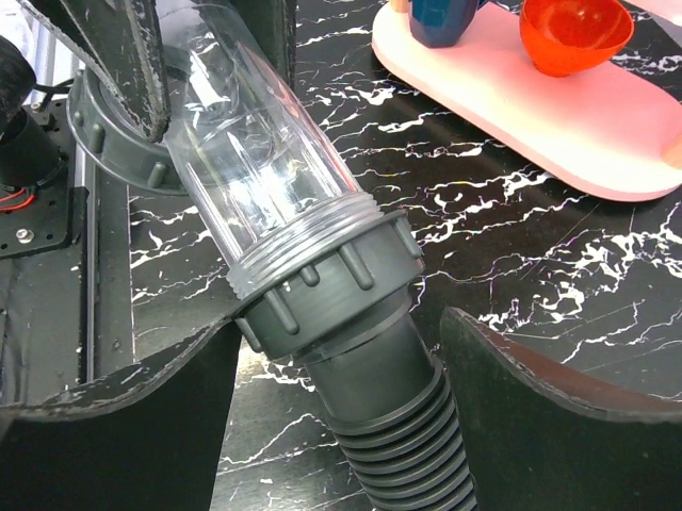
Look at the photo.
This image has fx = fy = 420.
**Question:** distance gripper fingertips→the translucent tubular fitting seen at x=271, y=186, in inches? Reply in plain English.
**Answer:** I'd put it at 2.1 inches.

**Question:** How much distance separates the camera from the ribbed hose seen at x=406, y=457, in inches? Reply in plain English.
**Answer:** About 5.3 inches.

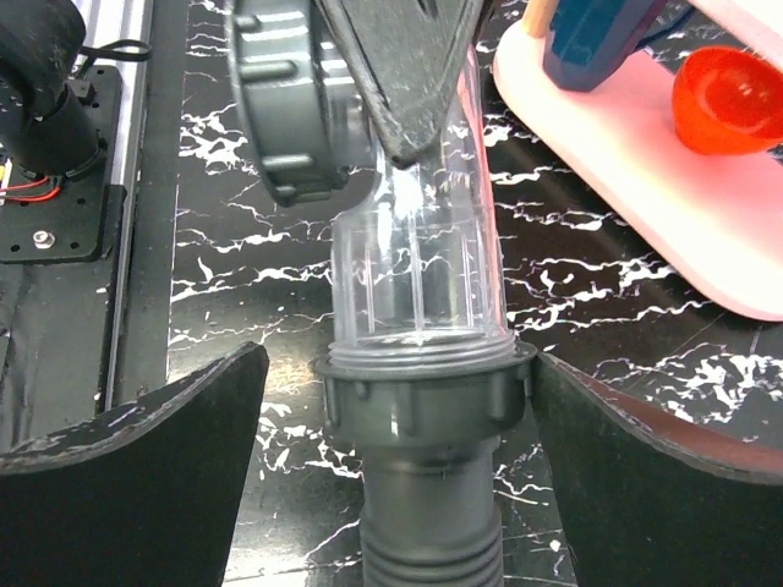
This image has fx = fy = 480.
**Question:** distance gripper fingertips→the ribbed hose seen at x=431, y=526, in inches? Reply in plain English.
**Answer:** I'd put it at 1.9 inches.

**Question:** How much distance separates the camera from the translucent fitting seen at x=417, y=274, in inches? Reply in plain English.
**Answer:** About 5.0 inches.

